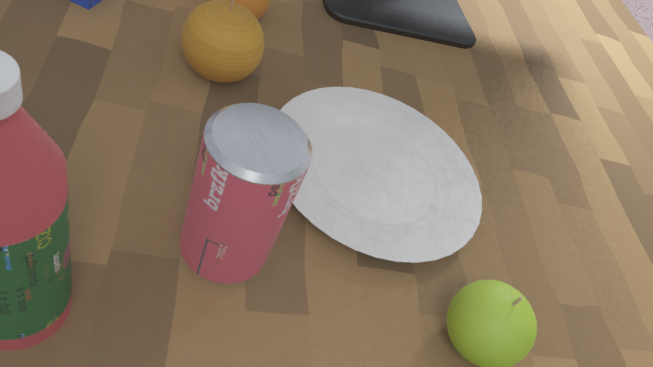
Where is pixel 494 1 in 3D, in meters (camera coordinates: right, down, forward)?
(0.268, -0.291, 0.859)

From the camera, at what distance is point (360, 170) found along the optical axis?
503 mm

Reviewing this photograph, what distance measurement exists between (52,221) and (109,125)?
0.692 feet

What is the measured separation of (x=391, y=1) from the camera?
72.4 cm

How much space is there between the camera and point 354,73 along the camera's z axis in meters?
0.607

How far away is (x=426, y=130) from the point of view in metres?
0.561

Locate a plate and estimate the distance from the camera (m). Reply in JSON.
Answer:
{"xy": [384, 176], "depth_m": 0.507}

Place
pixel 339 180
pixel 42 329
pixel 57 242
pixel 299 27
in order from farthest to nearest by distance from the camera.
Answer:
pixel 299 27
pixel 339 180
pixel 42 329
pixel 57 242

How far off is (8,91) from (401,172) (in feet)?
1.219

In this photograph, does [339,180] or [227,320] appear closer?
[227,320]

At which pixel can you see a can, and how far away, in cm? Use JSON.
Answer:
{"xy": [242, 190], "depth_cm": 30.5}

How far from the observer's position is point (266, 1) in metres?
0.571

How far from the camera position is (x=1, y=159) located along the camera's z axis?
215 millimetres

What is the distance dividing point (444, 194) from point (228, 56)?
237mm

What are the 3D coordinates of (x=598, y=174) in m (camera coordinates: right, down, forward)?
(0.322, -0.011, 0.636)

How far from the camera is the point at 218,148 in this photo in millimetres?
302

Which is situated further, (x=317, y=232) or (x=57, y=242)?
(x=317, y=232)

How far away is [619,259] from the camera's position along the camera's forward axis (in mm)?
548

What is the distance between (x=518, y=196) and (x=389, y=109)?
162 millimetres
